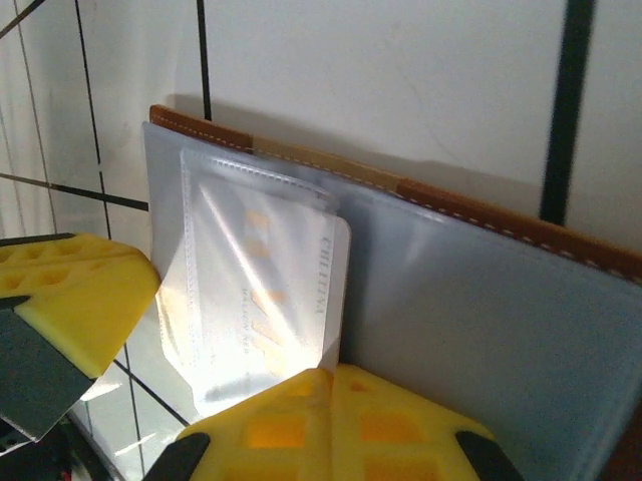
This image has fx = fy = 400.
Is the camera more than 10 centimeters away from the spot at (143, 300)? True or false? True
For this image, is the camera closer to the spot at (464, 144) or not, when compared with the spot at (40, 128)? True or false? True
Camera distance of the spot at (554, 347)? Around 6.2 centimeters
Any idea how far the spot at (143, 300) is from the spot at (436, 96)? Around 12.2 centimeters
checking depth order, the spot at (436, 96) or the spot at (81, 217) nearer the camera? The spot at (436, 96)
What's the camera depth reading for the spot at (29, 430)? Around 13.2 centimeters
